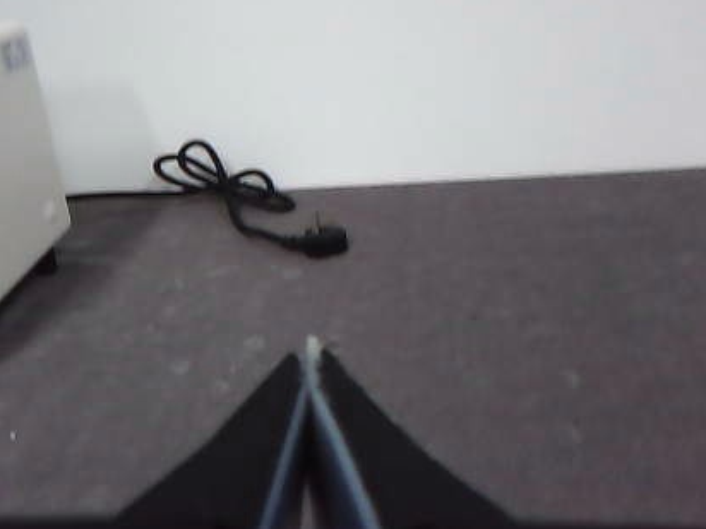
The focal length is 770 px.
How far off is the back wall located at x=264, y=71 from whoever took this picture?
Depth: 749 millimetres.

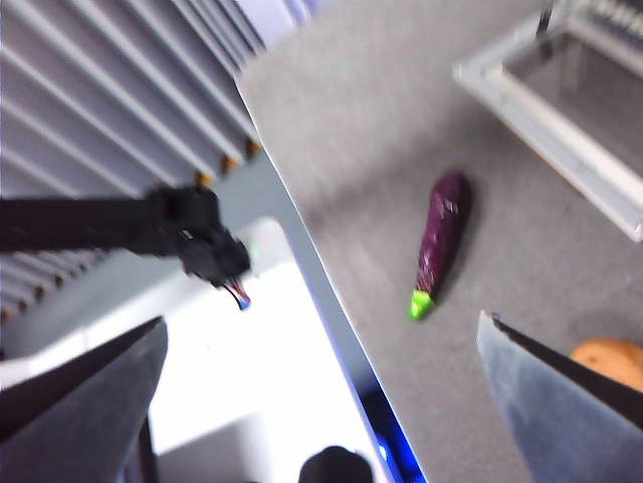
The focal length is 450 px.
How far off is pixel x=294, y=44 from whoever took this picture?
Depth: 759 millimetres.

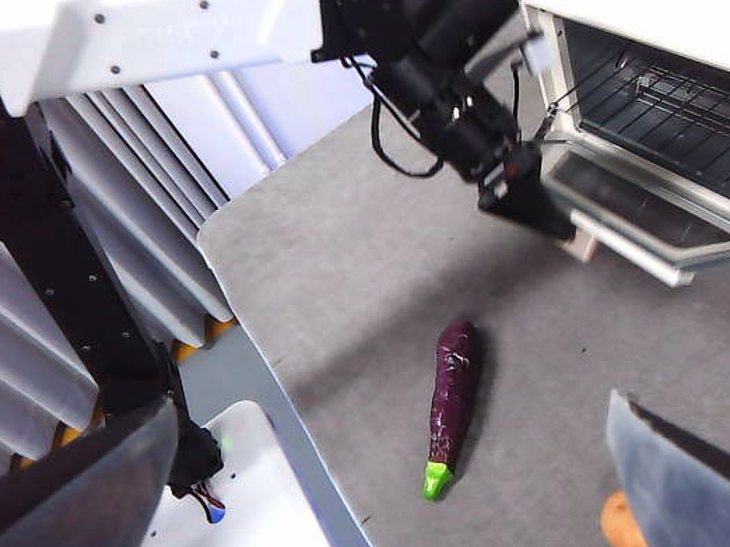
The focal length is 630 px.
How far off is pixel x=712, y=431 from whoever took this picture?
Depth: 476 millimetres.

